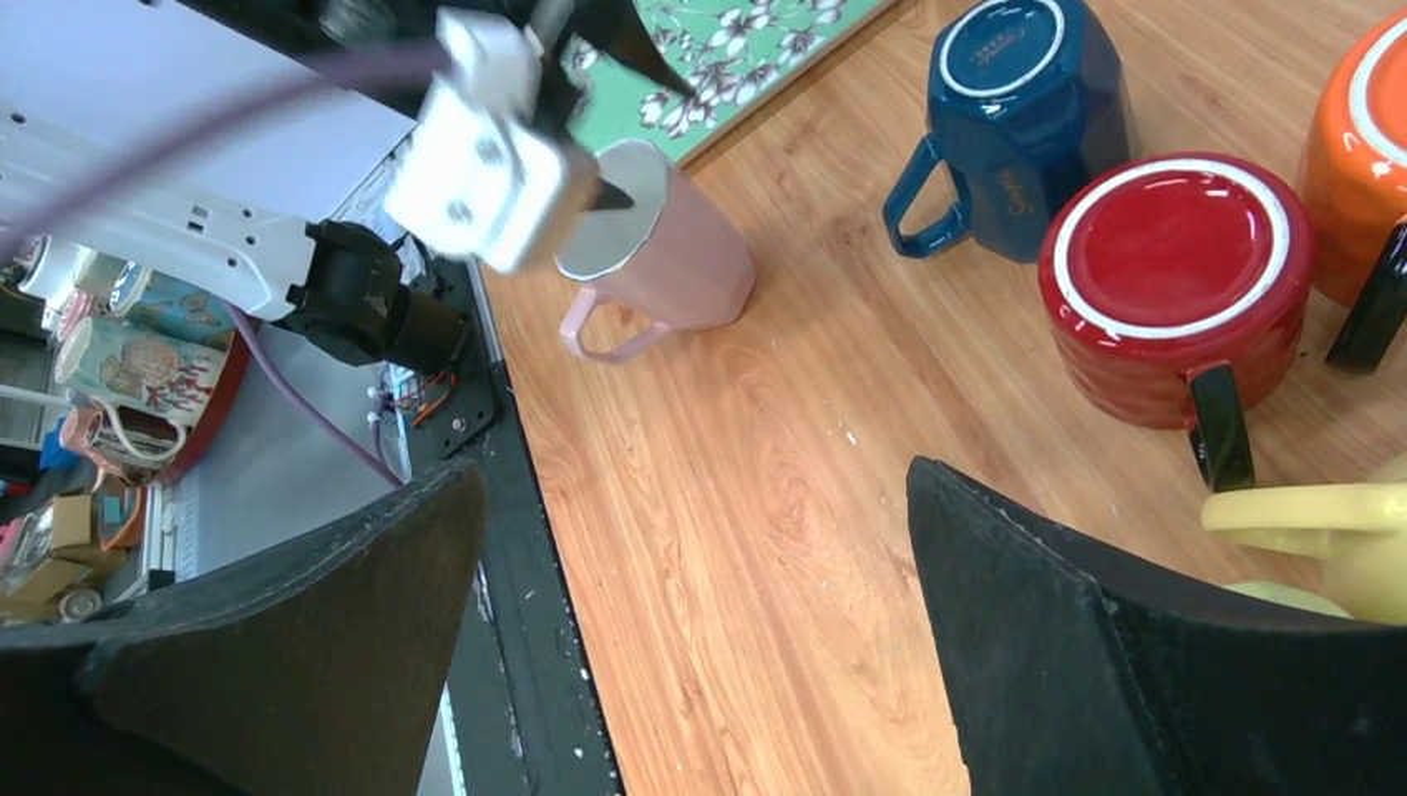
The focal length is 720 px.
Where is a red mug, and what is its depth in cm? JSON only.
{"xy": [1180, 244], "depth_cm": 24.6}
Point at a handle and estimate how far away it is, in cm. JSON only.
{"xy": [921, 244], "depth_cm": 37.7}
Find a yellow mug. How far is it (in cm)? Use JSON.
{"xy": [1336, 523], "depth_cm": 20.8}
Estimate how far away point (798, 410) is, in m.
0.409
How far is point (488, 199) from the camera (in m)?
0.193
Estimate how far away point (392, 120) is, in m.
0.757
